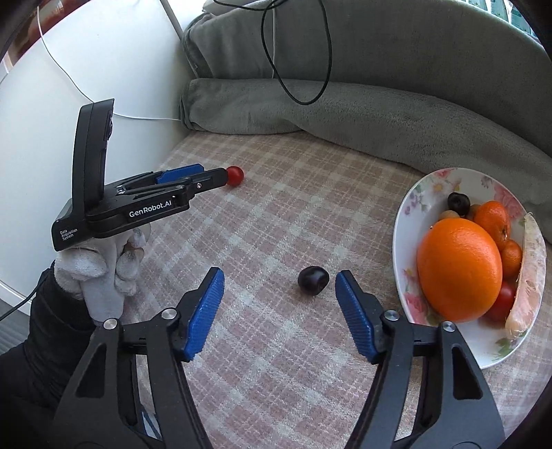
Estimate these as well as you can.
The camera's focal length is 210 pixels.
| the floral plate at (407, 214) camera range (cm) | 14.8 |
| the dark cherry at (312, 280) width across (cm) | 2.4 |
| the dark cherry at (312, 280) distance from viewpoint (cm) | 15.5 |
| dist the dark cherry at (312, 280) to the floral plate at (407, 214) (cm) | 9.2 |
